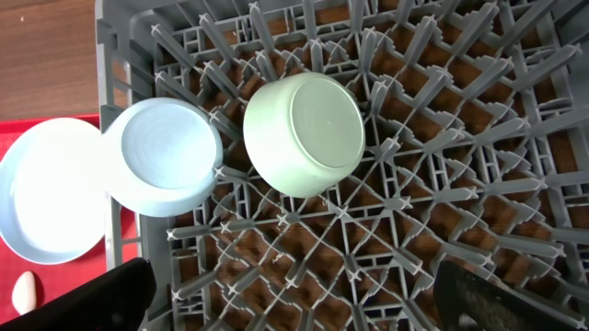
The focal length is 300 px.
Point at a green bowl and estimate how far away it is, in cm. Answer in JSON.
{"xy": [304, 133], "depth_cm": 24.0}
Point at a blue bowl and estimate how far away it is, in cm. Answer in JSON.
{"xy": [167, 156], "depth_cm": 26.5}
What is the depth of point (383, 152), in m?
0.295
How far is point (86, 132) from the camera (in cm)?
38.5
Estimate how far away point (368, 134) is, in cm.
34.1
